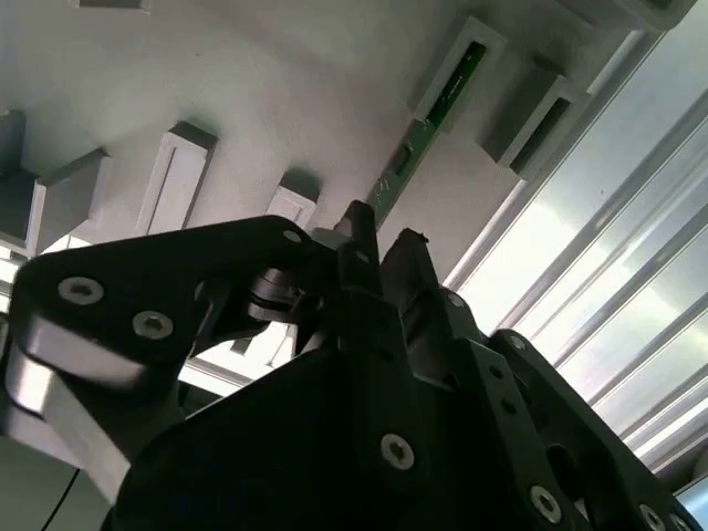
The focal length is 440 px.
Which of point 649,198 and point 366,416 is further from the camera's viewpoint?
point 649,198

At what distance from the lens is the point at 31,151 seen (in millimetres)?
184

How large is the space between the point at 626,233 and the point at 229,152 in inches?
7.30

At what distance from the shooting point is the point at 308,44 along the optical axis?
161 mm

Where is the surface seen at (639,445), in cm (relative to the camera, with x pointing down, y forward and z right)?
(11.8, 28.0, 18.6)

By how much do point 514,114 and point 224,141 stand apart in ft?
0.376

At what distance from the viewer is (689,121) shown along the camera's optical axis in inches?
7.08

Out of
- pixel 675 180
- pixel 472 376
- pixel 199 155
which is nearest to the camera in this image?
pixel 472 376

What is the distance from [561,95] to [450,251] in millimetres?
81

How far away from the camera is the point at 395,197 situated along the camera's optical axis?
0.164 metres

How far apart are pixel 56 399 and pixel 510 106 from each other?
16.8 centimetres

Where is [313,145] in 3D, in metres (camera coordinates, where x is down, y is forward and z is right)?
(-0.048, 0.180, -0.016)

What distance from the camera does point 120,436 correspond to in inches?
2.48

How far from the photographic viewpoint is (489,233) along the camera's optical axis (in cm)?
20.7

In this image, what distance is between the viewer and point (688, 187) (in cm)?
19.4

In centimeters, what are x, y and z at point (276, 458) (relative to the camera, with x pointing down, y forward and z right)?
(2.9, 6.4, -1.1)

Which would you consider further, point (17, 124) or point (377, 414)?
point (17, 124)

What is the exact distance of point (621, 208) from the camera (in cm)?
19.9

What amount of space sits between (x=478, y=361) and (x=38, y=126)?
194 millimetres

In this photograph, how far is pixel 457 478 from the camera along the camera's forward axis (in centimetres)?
7.3

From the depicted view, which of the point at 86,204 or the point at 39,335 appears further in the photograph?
the point at 86,204

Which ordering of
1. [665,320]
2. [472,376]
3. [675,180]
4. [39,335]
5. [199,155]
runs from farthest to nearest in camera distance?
[665,320], [675,180], [199,155], [472,376], [39,335]

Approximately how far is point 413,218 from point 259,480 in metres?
0.151
